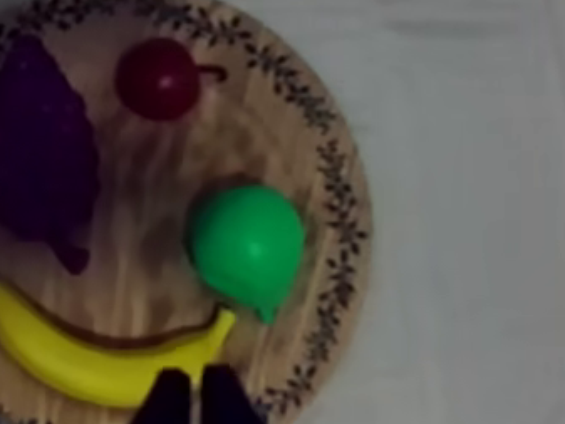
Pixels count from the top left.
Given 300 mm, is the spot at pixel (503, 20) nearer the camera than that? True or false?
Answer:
False.
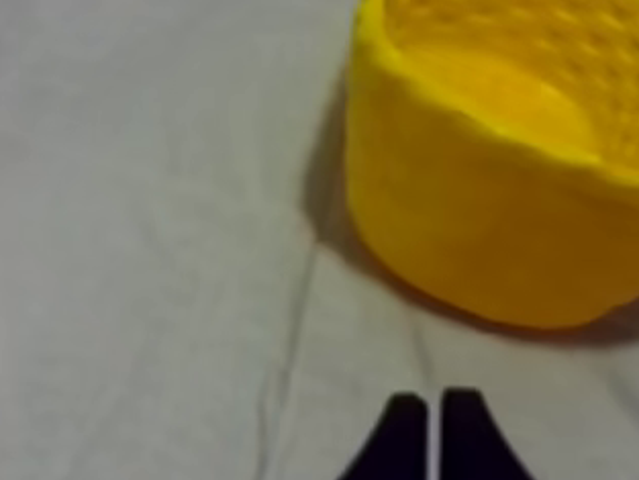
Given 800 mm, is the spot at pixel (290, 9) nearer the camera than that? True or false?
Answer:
True.
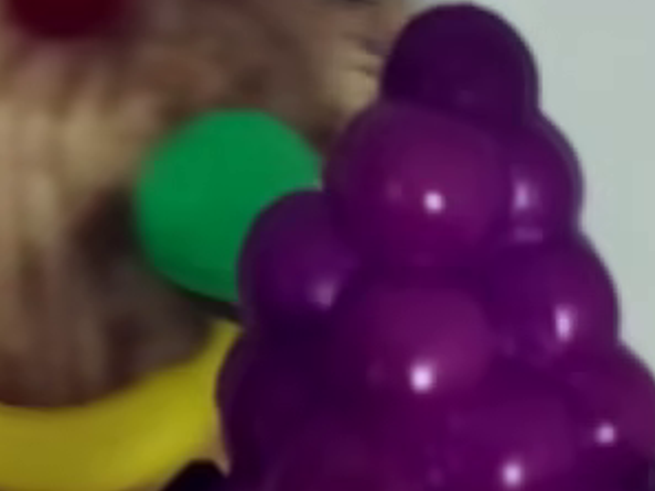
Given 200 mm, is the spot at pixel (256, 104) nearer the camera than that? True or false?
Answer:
False.
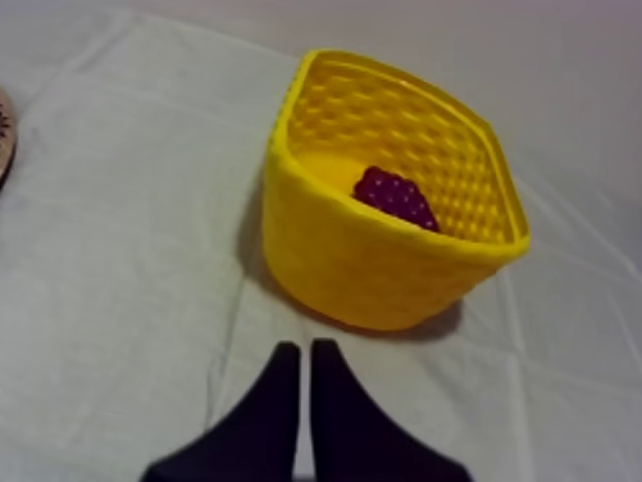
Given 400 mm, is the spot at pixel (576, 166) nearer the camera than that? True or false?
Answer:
False.
